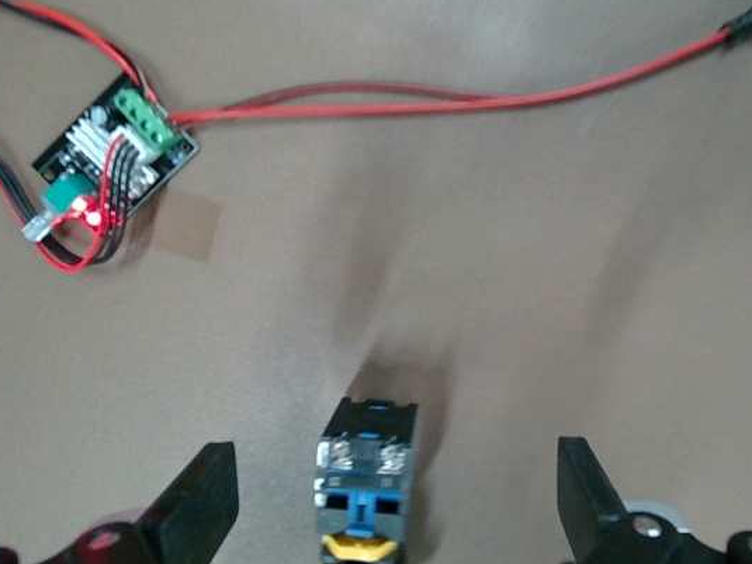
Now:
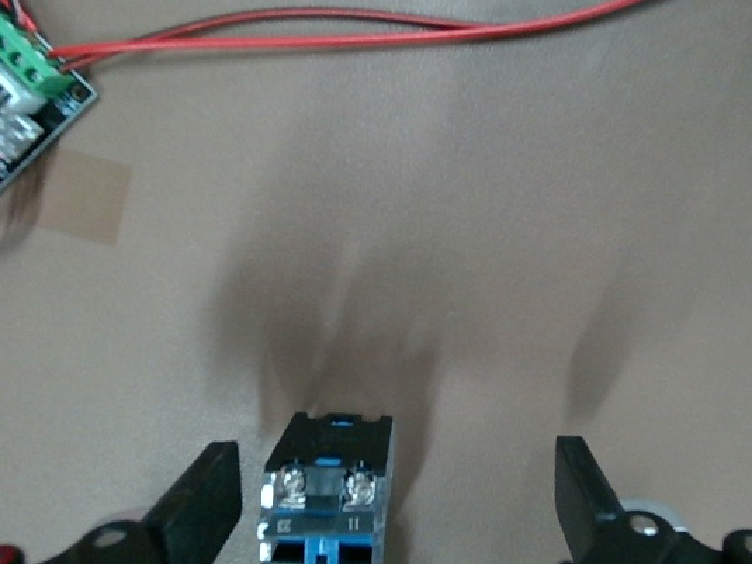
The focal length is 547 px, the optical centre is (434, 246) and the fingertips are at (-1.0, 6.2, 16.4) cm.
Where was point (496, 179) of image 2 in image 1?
[506, 217]
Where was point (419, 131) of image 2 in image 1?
[445, 179]
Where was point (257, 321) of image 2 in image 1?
[314, 325]
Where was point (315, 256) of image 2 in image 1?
[360, 275]
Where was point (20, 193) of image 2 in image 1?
[139, 221]
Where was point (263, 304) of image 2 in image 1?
[319, 312]
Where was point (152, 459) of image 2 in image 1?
[231, 428]
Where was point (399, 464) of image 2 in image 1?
[423, 440]
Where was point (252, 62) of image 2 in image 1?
[315, 125]
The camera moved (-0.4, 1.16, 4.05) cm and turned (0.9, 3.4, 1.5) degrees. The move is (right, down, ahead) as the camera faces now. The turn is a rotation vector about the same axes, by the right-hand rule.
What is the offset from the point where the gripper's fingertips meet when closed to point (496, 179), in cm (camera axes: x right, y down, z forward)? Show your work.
Same point in image 1: (506, 217)
Lens distortion: small
Without the rotation = (506, 217) rotated by (-0.9, -3.4, -1.5) degrees = (472, 224)
Shift in y = 224 - 179 = 45 px
Pixels from centre = 224 - 246 = -22 px
Depth = (focal length * move down - pixels from centre * move ahead) / shift = (547 * 1.16 - (-22) * 4.05) / 45 = (634.52 - (-89.1)) / 45 = 723.62 / 45 = 16.1 cm
Right of the camera = (x - centre x) * depth / focal length = (496 - 434) * 16.1 / 547 = 1.8 cm
Down from the camera = (y - centre y) * depth / focal length = (179 - 246) * 16.1 / 547 = -2.0 cm
From the fingertips = (right, down, depth) - fingertips = (1.8, -2.0, 16.1) - (-1.0, 6.2, 16.4) = (2.8, -8.2, -0.3) cm
If I closed now, would that point be between the fingertips? no
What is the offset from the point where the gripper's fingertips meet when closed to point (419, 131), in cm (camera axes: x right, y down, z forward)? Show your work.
Same point in image 1: (445, 179)
Lens distortion: small
Without the rotation = (445, 179) rotated by (-0.9, -3.4, -1.5) degrees = (411, 188)
Shift in y = 188 - 131 = 57 px
Pixels from centre = 188 - 246 = -58 px
Depth = (focal length * move down - pixels from centre * move ahead) / shift = (547 * 1.16 - (-58) * 4.05) / 57 = (634.52 - (-234.9)) / 57 = 869.42 / 57 = 15.3 cm
Right of the camera = (x - centre x) * depth / focal length = (419 - 434) * 15.3 / 547 = -0.4 cm
Down from the camera = (y - centre y) * depth / focal length = (131 - 246) * 15.3 / 547 = -3.2 cm
From the fingertips = (right, down, depth) - fingertips = (-0.4, -3.2, 15.3) - (-1.0, 6.2, 16.4) = (0.6, -9.4, -1.1) cm
If I closed now, would that point be between the fingertips? no
